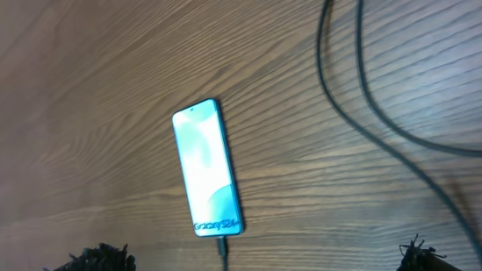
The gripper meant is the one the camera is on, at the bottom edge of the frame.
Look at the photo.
Work out how far the gripper fingertips are from the phone seen at <201, 140>. (in millimetres) 258
